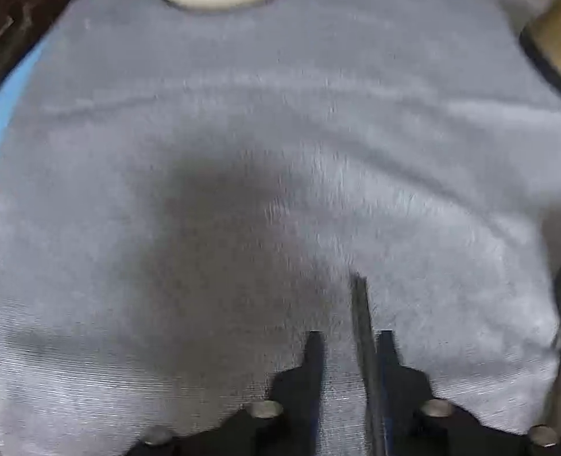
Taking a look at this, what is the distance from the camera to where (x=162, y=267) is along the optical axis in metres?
0.196

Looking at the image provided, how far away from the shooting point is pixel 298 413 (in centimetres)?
7.6

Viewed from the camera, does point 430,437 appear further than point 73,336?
No

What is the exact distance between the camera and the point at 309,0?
0.304 m

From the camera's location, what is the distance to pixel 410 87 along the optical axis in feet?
0.864

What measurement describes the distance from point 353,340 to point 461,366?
0.071 metres

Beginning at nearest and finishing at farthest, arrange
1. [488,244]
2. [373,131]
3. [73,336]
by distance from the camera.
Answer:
[73,336] → [488,244] → [373,131]

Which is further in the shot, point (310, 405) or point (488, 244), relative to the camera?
point (488, 244)

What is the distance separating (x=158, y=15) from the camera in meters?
0.284

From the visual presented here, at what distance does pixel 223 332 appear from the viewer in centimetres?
18.5

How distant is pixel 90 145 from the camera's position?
22.5 cm

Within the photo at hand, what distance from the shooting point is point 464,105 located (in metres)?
0.262

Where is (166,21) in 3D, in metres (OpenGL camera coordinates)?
(-0.115, 0.192, -0.280)

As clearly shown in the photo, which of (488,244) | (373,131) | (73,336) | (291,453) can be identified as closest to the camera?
(291,453)

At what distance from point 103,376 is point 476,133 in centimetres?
31.7

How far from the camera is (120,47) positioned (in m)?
0.265

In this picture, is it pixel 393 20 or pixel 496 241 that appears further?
pixel 393 20

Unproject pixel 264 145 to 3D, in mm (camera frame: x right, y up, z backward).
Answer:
(-12, 55, -231)

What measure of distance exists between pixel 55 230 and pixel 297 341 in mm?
172

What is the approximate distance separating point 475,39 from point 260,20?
232mm

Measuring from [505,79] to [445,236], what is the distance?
214 mm

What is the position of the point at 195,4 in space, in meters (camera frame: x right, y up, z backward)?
(-0.089, 0.207, -0.277)

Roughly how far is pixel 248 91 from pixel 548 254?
26.1cm
